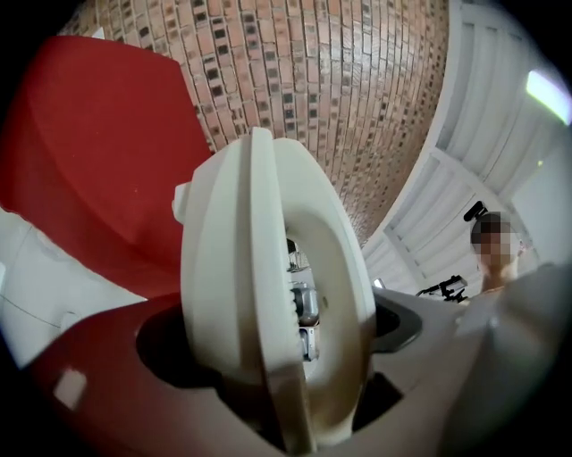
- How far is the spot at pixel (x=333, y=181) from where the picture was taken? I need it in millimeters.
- The spot at pixel (x=333, y=181) sits about 775 mm away.
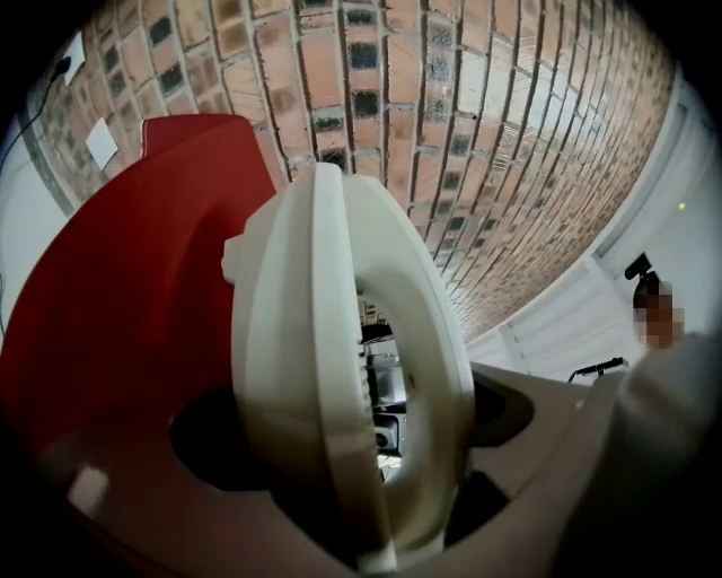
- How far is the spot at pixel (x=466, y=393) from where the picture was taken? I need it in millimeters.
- The spot at pixel (x=466, y=393) sits about 58 mm away.
